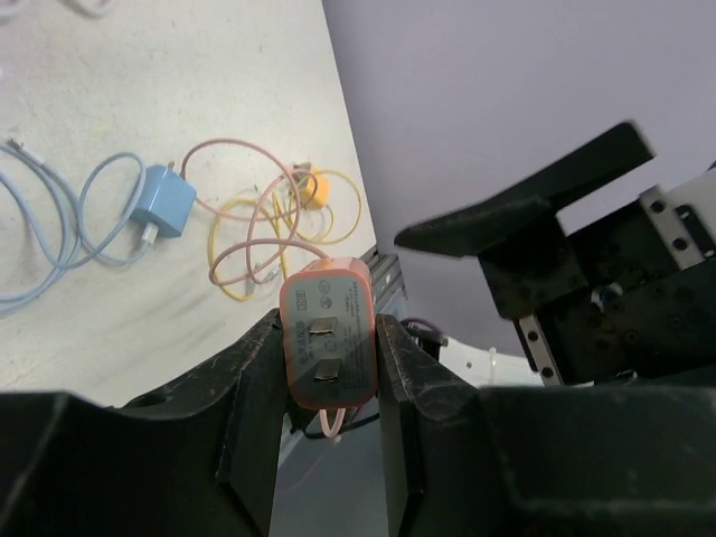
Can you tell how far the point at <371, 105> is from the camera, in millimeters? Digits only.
712

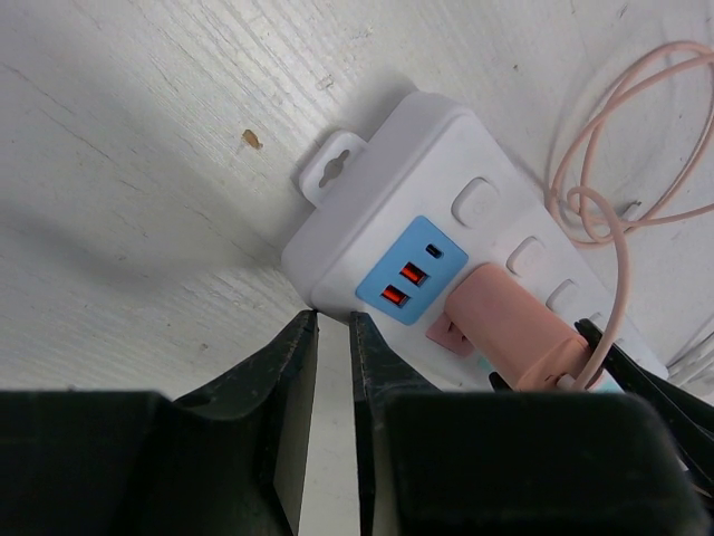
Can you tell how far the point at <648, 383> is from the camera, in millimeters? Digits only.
128

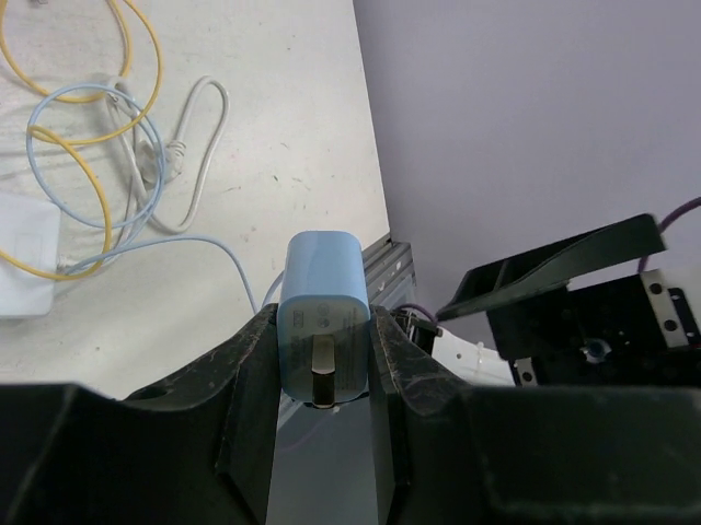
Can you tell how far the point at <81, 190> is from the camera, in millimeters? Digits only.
326

